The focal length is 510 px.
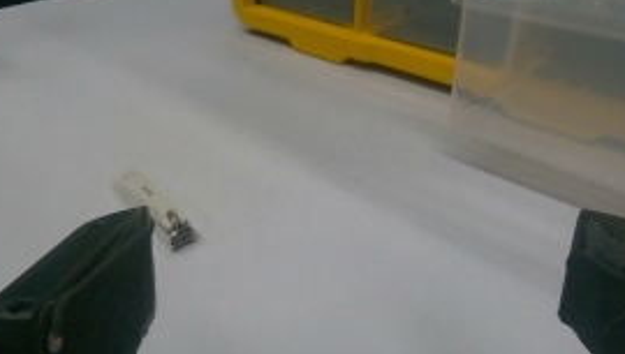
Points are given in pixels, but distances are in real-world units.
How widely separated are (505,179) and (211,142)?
0.172m

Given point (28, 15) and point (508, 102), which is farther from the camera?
point (28, 15)

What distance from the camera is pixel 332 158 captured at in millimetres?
291

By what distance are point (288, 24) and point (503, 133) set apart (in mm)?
231

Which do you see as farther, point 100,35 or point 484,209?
point 100,35

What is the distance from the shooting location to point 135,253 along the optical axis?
8.3cm

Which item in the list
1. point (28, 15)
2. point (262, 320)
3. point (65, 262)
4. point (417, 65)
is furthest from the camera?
point (28, 15)

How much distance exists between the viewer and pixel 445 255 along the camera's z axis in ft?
0.732

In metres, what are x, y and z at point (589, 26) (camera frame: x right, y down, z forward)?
(0.105, -0.057, 0.196)

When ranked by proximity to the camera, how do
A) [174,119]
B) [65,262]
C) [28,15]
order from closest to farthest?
[65,262]
[174,119]
[28,15]

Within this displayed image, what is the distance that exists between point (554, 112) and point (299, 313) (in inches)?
5.71

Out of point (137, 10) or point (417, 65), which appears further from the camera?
point (137, 10)

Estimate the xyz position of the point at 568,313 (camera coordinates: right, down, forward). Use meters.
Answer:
(0.044, 0.024, 0.086)

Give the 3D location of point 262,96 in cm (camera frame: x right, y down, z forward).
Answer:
(-3.6, -5.7, 36.3)

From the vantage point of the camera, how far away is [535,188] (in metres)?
0.264

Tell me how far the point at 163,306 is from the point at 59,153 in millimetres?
152

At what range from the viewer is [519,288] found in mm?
206

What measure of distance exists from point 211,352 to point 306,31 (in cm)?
29.6

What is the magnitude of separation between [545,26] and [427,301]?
0.408 ft

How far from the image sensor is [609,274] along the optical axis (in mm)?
76

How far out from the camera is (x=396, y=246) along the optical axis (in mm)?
228

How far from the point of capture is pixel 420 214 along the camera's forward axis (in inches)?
9.77

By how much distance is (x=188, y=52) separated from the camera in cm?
43.7
